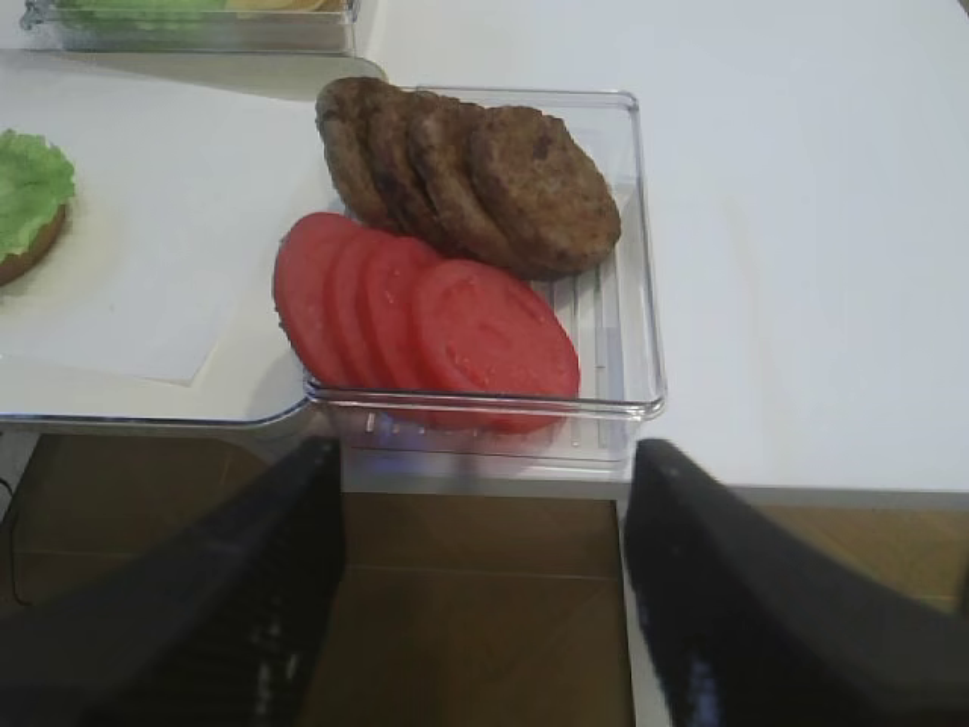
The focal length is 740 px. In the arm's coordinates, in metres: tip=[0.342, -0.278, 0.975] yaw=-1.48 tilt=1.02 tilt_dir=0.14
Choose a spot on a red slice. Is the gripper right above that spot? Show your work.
Red slice: at (489, 336)
Going straight down, the gripper lands at: (521, 701)
Offset right in the picture ≈ -0.008 m
Offset up in the picture ≈ 0.130 m
Picture right, in the arm's axes = (cos(yaw), sin(yaw)) = (cos(-1.48), sin(-1.48)) = (0.091, -0.996)
Picture up, in the arm's axes = (-sin(yaw), cos(yaw)) = (0.996, 0.091)
Move = offset right * picture right + offset up * picture up = -0.008 * (0.091, -0.996) + 0.130 * (0.996, 0.091) = (0.129, 0.020) m
Goal = tip + move = (0.342, -0.278) + (0.129, 0.020) = (0.471, -0.258) m
Length of the move = sqrt(0.129^2 + 0.020^2) = 0.131 m
Lined up (within 0.02 m)? 0.131 >= 0.02, so no
